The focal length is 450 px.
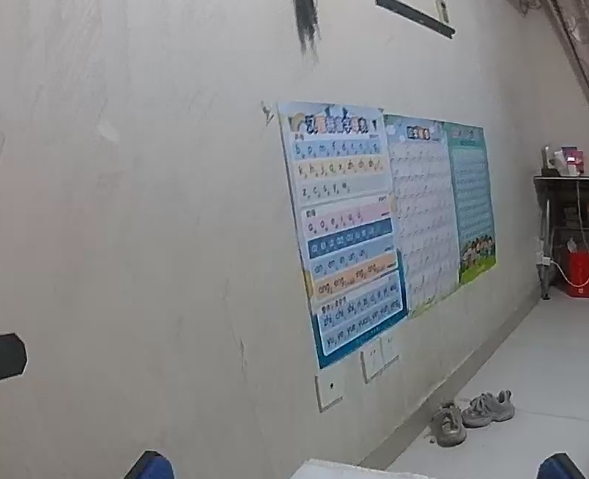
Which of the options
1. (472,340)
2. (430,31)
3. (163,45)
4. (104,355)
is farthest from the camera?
(472,340)

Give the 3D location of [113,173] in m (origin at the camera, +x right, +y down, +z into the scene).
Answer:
(-0.281, -0.112, 0.659)

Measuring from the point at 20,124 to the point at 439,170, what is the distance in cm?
123.0

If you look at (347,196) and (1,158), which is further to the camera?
(347,196)

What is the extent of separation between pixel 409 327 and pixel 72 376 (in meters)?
0.951

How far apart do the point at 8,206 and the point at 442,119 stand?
52.14 inches

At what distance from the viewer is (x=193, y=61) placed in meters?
0.767

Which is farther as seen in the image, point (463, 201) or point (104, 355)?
point (463, 201)

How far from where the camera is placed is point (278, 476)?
0.860 m

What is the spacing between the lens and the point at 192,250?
76.1cm

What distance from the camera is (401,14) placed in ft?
4.246

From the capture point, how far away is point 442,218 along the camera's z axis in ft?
4.673

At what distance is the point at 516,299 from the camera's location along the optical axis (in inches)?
80.35

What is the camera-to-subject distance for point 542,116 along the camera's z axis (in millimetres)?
2522

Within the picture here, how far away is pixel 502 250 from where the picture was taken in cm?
186.8

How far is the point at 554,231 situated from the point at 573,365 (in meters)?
1.197

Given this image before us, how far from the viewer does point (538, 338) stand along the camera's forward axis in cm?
180.7

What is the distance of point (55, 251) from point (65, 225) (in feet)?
0.130

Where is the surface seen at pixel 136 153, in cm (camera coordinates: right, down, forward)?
(-25.4, -14.6, 69.0)

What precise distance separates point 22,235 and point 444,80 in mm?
1415

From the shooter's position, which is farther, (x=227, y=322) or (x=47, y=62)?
(x=227, y=322)

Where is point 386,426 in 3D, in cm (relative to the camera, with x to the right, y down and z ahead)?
(25.3, 52.0, 116.1)

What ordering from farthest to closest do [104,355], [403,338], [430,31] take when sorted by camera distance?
[430,31] > [403,338] > [104,355]
